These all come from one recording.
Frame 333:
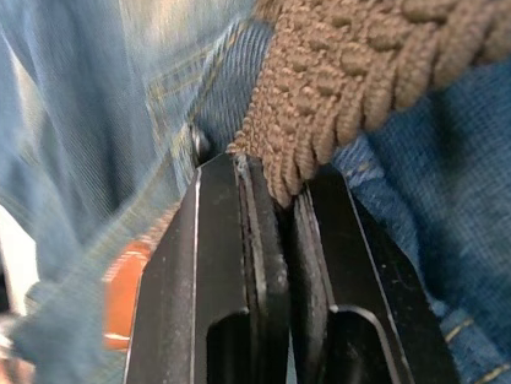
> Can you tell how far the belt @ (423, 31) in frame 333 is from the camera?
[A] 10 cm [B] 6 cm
[B] 6 cm
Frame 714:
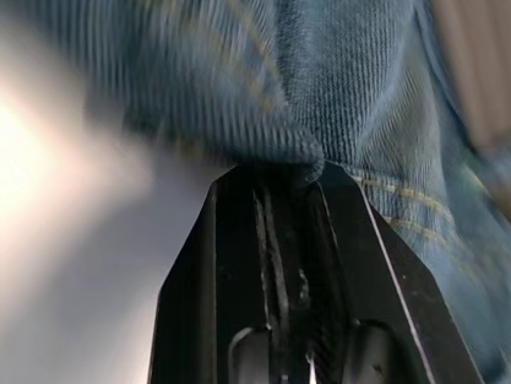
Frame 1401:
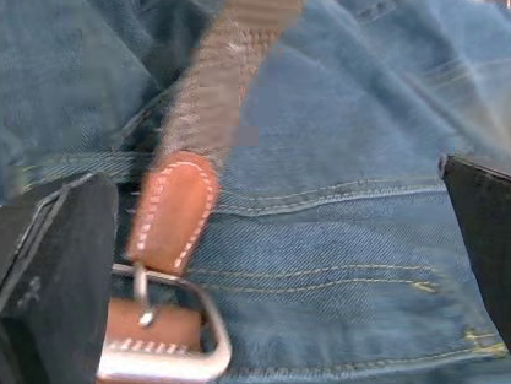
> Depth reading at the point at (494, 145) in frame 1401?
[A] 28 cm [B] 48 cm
[A] 28 cm
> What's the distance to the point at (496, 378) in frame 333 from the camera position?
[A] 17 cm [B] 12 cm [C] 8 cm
[C] 8 cm
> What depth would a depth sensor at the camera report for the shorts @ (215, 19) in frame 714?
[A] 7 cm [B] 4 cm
[A] 7 cm
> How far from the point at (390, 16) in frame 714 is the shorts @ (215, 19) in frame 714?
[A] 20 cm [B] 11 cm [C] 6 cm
[C] 6 cm
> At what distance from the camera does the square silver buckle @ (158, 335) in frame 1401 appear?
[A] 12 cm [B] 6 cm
[A] 12 cm
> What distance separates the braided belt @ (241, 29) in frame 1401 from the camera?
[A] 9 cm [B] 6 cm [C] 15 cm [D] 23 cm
[C] 15 cm
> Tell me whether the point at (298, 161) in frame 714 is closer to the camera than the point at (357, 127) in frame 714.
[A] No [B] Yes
[B] Yes
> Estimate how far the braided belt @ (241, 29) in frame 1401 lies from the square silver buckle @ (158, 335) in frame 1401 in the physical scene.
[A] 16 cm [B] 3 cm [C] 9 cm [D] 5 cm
[C] 9 cm
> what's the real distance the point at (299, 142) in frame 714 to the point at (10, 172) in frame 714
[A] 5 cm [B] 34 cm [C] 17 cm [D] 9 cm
[A] 5 cm
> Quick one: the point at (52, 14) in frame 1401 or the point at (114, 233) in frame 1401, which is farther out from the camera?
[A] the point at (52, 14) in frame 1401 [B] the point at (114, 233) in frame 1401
[A] the point at (52, 14) in frame 1401
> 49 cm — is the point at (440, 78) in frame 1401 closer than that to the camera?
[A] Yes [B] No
[A] Yes
